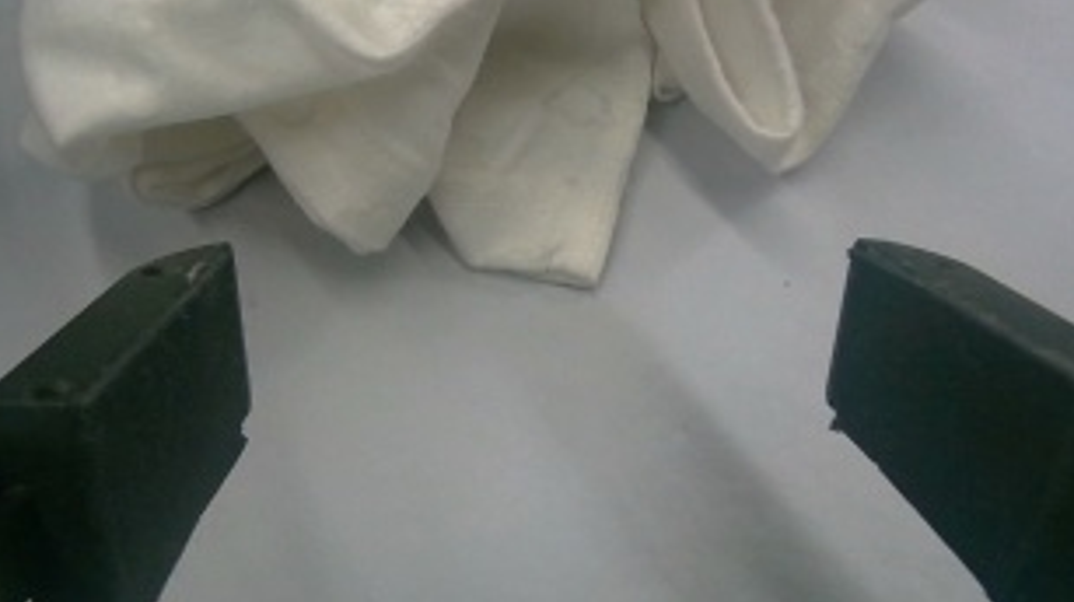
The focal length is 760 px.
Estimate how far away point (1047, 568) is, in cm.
6.6
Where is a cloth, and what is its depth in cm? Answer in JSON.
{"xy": [411, 40], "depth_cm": 12.9}
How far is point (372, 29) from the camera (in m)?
0.13
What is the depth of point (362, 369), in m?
0.17
